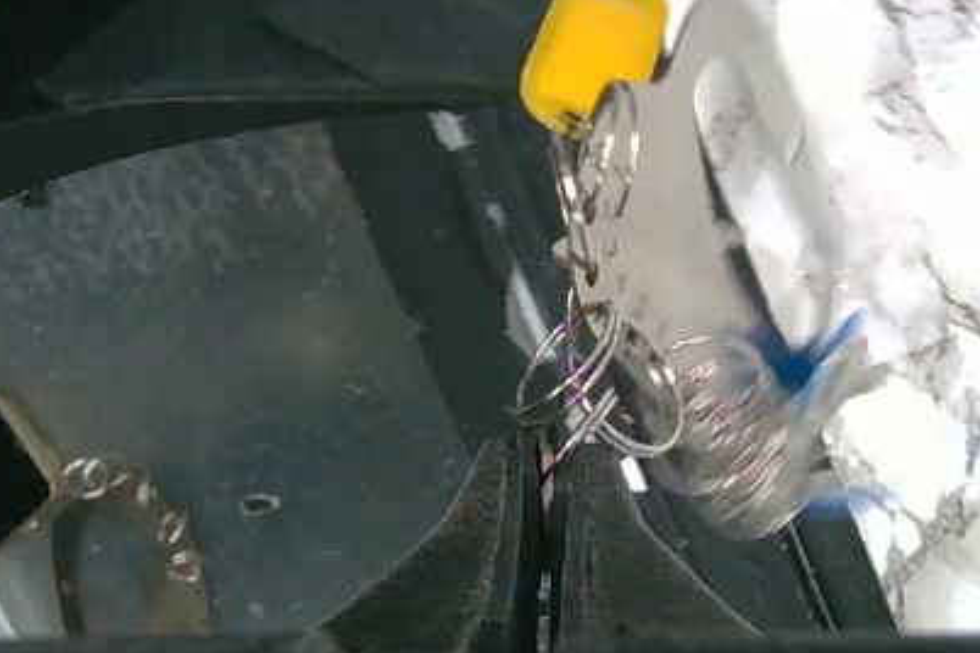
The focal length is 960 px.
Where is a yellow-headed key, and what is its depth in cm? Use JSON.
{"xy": [603, 28], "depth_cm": 17.3}
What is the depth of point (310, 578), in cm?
49.5
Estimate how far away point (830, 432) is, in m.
0.372
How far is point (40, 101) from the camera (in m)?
0.144
